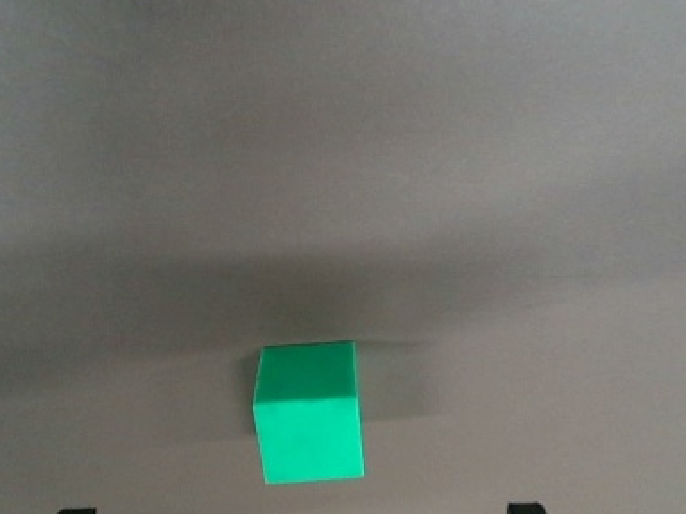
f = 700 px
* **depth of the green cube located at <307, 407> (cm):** 23.2
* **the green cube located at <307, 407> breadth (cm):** 3.5
